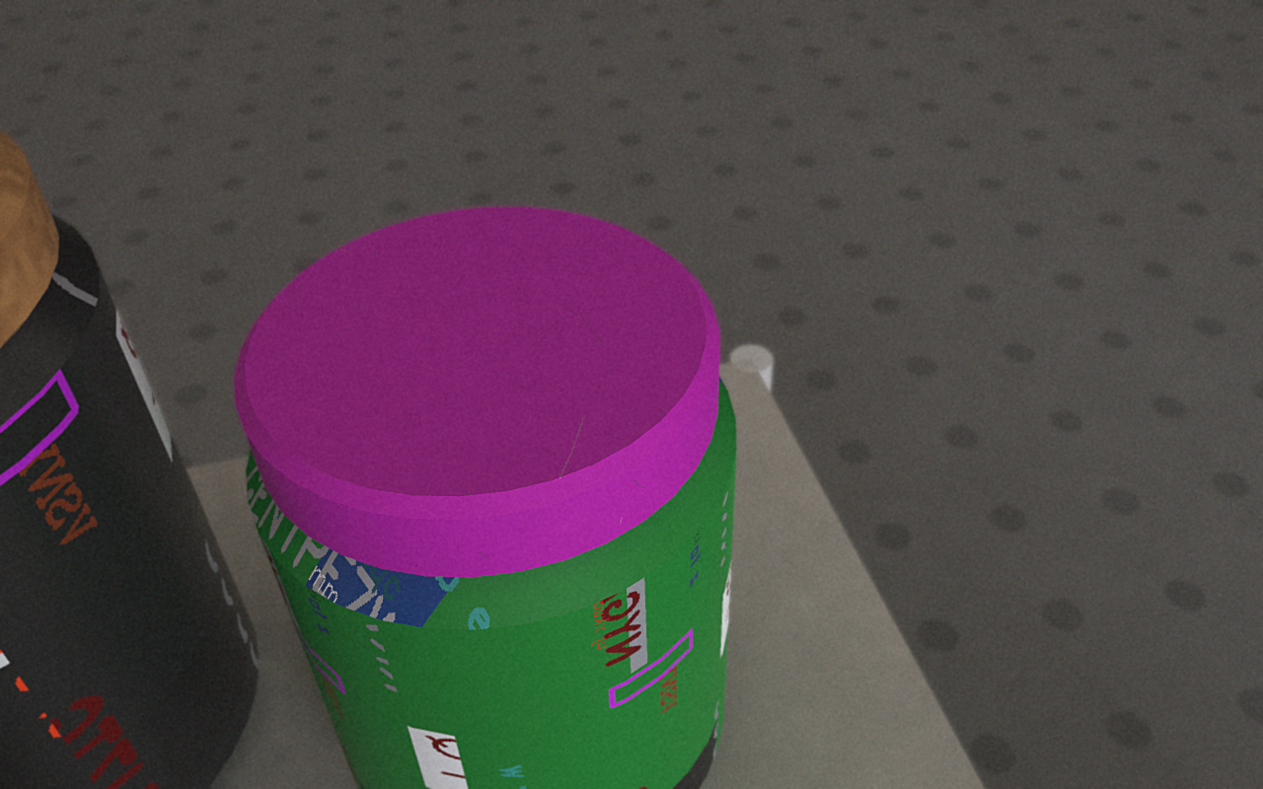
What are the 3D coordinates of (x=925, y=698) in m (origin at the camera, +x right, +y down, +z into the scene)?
(0.060, 0.062, 0.224)

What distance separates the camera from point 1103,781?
442 millimetres

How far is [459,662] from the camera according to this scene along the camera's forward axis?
0.485 feet

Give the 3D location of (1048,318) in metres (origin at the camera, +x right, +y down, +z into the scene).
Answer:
(0.253, -0.046, 0.666)

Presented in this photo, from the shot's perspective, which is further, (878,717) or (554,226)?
(878,717)

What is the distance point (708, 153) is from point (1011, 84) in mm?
271

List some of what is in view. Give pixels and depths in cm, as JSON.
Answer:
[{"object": "jar", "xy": [500, 500], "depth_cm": 13.3}]

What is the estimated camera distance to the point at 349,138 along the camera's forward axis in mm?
860

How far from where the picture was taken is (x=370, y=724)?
168 mm

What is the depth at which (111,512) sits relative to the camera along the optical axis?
16.8cm

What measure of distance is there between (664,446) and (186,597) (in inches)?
3.94

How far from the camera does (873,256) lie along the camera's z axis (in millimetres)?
719

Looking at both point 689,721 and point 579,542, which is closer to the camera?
point 579,542

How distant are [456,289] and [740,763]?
0.112 m

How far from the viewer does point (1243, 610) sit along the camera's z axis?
502 millimetres

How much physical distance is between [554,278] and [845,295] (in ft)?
1.788

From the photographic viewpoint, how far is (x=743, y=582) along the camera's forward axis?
0.814ft
